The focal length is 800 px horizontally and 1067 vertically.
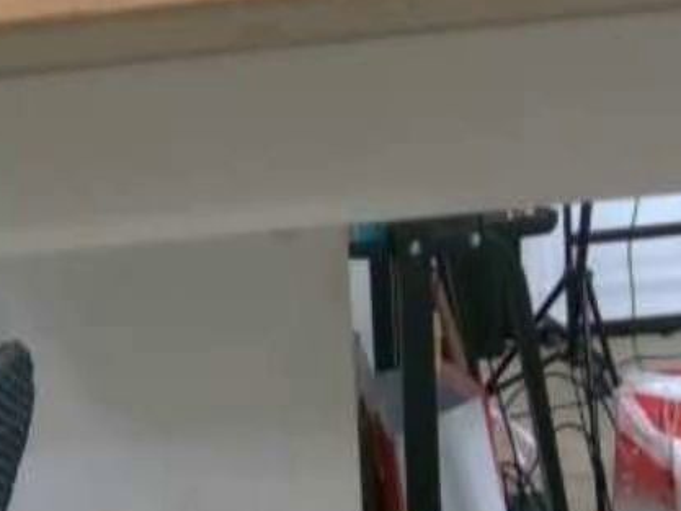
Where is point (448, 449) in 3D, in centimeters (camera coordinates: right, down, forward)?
(14.5, 20.4, 111.5)

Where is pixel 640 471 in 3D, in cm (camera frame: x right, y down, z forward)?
(50.1, 27.4, 137.1)

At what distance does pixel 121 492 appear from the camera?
2.802 feet

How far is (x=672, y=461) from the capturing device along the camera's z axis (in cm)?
134.1

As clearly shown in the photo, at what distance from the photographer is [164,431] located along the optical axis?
2.789 ft

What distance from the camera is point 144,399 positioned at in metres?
0.845

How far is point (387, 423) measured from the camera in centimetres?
112.6

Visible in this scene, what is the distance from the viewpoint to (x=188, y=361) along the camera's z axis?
0.844 meters

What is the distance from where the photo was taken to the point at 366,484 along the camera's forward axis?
1171mm

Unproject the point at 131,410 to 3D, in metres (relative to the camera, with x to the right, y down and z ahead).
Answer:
(-0.228, 0.127, 0.845)

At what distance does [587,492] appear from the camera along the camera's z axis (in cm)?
170.0

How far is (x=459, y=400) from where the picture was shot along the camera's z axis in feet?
3.734
